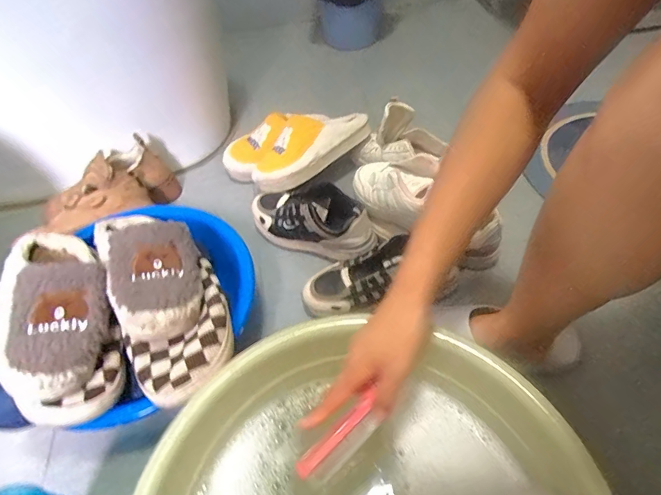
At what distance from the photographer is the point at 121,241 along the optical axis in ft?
1.721

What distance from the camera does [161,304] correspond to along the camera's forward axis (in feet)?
1.549

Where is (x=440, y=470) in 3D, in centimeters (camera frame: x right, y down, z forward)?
(11.4, 23.1, 41.8)

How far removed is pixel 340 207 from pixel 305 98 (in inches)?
31.21

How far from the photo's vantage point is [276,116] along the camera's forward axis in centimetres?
82.0

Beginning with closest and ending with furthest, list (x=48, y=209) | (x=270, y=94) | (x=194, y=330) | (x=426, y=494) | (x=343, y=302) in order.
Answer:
1. (x=426, y=494)
2. (x=194, y=330)
3. (x=343, y=302)
4. (x=48, y=209)
5. (x=270, y=94)

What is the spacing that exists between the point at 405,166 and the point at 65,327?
1.671ft

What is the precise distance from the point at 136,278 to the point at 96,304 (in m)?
0.050

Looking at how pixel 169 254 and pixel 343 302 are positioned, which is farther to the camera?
pixel 343 302

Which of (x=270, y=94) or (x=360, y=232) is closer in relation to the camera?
(x=360, y=232)

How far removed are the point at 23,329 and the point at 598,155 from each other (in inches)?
22.64

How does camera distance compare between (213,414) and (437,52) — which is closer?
(213,414)

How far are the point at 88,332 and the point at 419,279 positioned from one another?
0.380m

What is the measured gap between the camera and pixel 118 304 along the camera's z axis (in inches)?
18.79

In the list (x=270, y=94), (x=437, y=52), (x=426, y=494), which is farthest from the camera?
(x=437, y=52)

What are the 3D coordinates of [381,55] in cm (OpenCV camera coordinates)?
(18.7, -70.4, 149.4)

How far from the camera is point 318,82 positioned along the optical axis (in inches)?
53.89

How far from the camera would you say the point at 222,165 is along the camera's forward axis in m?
0.847

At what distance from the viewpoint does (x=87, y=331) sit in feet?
1.563

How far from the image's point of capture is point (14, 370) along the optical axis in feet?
1.407

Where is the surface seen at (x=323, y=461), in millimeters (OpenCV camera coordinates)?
(-6, 180, 342)

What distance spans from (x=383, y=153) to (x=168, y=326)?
50.0 centimetres

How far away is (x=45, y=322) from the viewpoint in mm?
466
